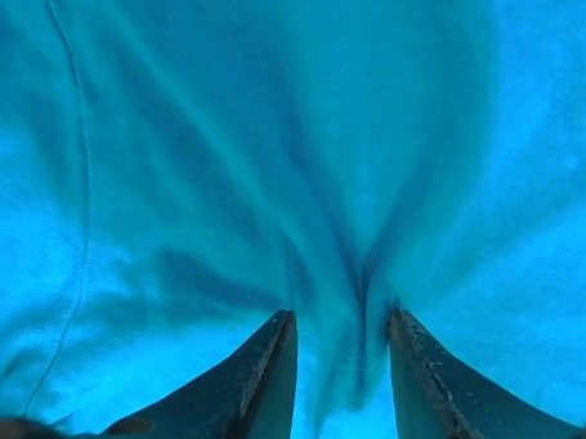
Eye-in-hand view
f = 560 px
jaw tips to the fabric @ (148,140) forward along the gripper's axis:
21 mm
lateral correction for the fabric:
Left by 45 mm
